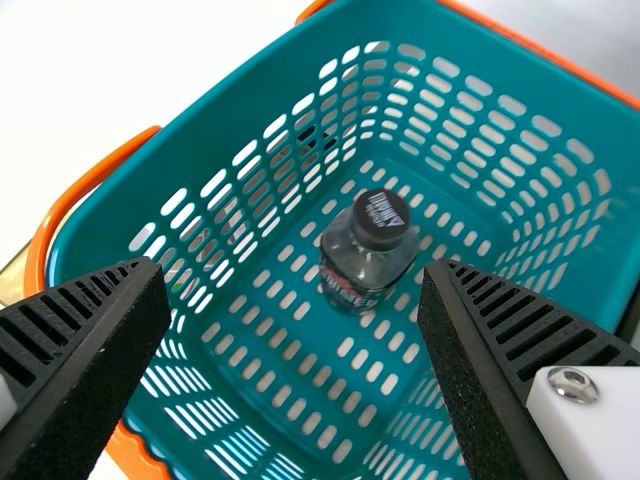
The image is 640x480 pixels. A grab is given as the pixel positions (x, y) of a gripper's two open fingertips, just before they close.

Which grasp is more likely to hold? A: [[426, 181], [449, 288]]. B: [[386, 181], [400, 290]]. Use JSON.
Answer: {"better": "B", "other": "misses"}

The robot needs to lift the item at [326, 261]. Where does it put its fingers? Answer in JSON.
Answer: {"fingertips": [[320, 218], [421, 263]]}

